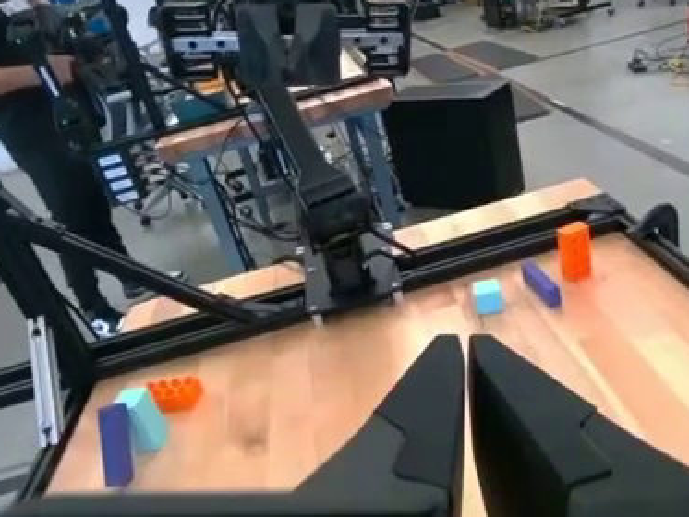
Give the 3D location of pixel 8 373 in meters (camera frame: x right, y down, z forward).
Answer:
(-0.435, 0.151, 0.835)

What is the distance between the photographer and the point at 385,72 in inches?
20.07

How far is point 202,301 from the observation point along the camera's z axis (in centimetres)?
76.1

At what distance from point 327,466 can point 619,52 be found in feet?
17.709

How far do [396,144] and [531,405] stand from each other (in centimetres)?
282.8

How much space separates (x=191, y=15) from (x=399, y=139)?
240.9 centimetres

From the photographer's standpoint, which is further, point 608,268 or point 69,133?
point 69,133

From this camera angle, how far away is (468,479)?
1.595 ft

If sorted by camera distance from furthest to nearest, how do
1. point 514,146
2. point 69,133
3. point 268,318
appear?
point 514,146 → point 69,133 → point 268,318

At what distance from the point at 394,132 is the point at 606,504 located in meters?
2.835

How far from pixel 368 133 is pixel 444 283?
4.496 ft

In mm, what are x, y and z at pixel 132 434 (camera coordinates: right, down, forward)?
(-212, 179, 633)

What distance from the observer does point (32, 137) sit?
6.313ft

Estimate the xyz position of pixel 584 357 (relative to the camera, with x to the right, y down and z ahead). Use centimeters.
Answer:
(24.2, 9.9, 57.6)

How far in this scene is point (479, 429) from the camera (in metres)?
0.091

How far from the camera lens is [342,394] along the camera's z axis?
63.4cm

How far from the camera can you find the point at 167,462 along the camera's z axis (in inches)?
24.53

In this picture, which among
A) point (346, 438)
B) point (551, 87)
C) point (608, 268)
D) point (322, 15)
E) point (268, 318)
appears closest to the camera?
point (322, 15)

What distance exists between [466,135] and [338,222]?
199.1 cm

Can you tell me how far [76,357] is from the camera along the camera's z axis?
2.566ft

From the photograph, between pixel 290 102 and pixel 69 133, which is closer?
pixel 290 102

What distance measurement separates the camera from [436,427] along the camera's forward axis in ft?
0.223

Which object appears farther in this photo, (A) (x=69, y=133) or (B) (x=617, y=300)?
(A) (x=69, y=133)
